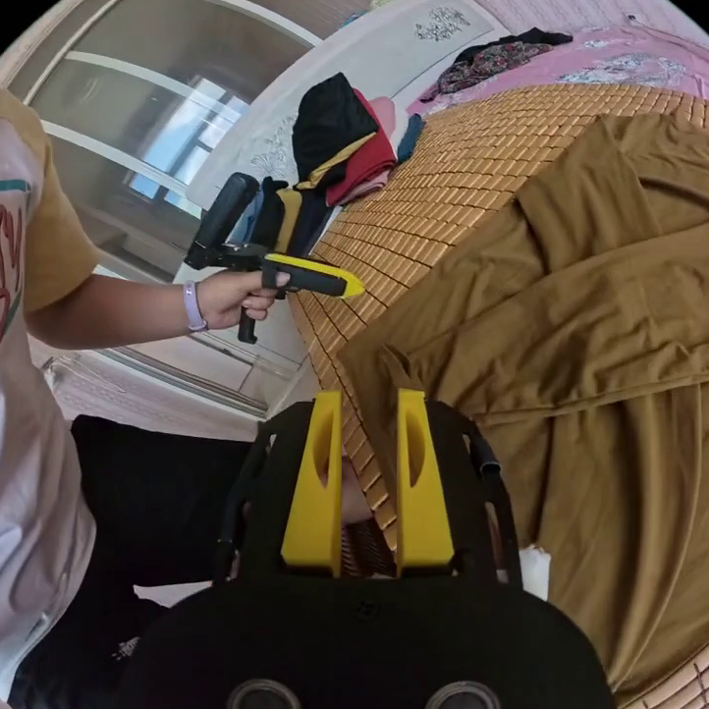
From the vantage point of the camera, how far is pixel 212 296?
0.299m

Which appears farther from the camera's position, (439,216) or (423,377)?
(439,216)

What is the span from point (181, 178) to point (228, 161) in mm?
310

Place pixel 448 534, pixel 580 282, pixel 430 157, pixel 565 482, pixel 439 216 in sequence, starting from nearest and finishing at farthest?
pixel 448 534
pixel 565 482
pixel 580 282
pixel 439 216
pixel 430 157

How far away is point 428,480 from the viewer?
0.235 ft

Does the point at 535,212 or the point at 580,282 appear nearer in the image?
the point at 580,282

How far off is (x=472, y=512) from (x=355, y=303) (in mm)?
422

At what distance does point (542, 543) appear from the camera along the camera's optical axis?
11.9 centimetres

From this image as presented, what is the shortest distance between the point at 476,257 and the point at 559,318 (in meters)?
0.125

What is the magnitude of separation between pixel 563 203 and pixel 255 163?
3.852 ft

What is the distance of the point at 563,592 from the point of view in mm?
92

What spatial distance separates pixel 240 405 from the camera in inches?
88.83

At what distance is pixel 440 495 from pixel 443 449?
0.059ft

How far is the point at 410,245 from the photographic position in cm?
41.8

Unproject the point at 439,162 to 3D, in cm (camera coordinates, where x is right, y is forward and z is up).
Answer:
(17.4, 49.9, 41.5)

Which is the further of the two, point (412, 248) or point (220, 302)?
point (412, 248)

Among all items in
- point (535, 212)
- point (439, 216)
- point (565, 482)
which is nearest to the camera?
point (565, 482)

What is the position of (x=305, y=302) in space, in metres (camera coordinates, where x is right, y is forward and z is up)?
(-0.119, 0.670, 0.128)

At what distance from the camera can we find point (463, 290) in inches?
10.69

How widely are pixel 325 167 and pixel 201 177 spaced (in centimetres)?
71.2

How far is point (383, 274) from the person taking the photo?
17.37 inches

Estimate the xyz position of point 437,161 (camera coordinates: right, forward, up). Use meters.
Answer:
(0.174, 0.509, 0.425)

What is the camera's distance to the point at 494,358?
21.2cm
